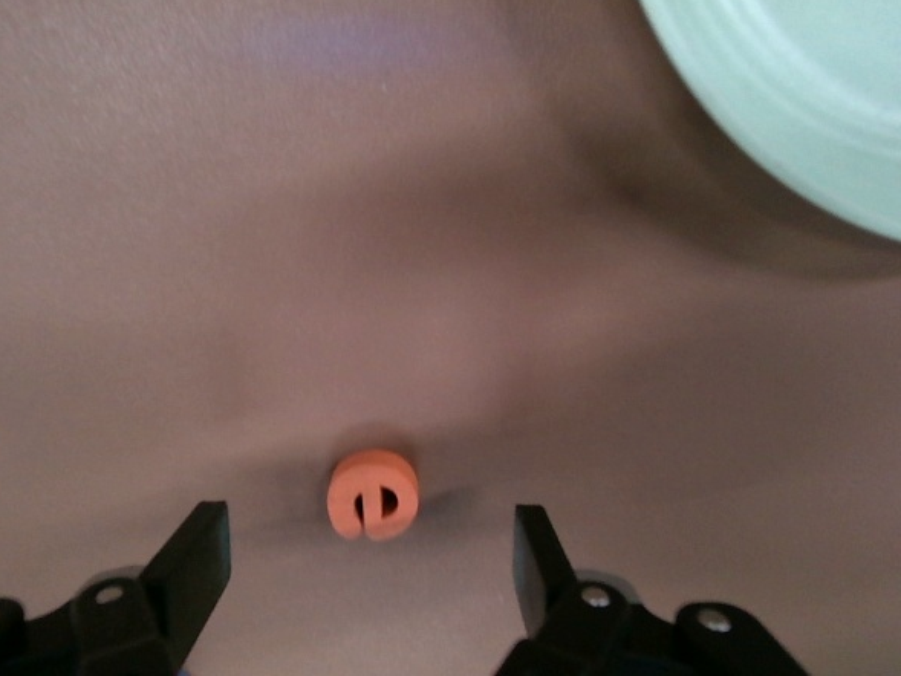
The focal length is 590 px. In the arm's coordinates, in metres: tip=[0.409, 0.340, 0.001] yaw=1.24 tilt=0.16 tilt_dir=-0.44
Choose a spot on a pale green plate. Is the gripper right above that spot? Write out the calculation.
Pale green plate: pixel (780, 34)
Where the gripper would land: (377, 517)
Offset right in the image: about 0.092 m
Offset up in the image: about 0.125 m
Image right, in the arm's axes = (cos(yaw), sin(yaw)) = (cos(1.24), sin(1.24)) = (0.325, 0.946)
Image up, in the arm's axes = (-sin(yaw), cos(yaw)) = (-0.946, 0.325)
Move = offset right * image right + offset up * image up = 0.092 * (0.325, 0.946) + 0.125 * (-0.946, 0.325) = (-0.088, 0.128) m
Target = tip + move = (0.409, 0.340) + (-0.088, 0.128) = (0.321, 0.468) m
Distance to move = sqrt((-0.088)^2 + 0.128^2) = 0.155 m
Lined up (within 0.02 m)? 0.155 >= 0.02, so no
